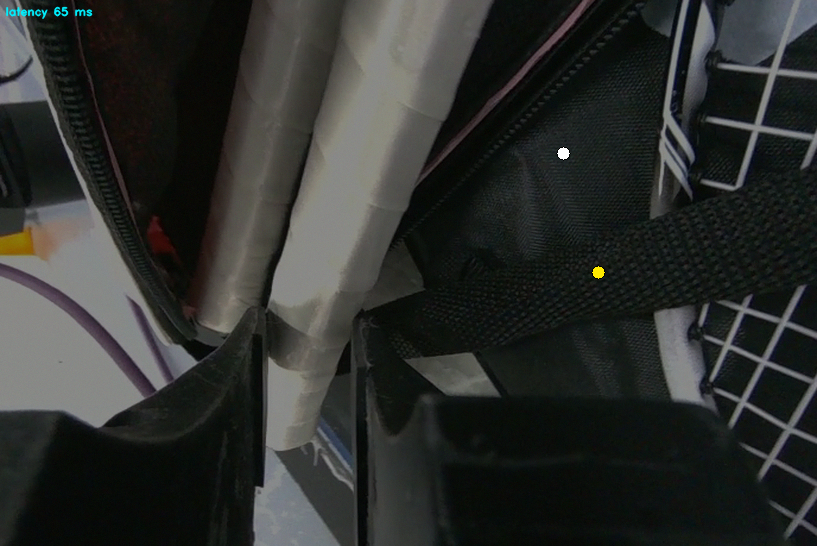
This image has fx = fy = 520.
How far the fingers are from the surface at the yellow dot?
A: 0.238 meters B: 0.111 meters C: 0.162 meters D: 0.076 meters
D

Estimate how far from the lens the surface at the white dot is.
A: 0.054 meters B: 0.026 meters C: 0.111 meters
C

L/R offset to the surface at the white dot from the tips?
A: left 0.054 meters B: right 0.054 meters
B

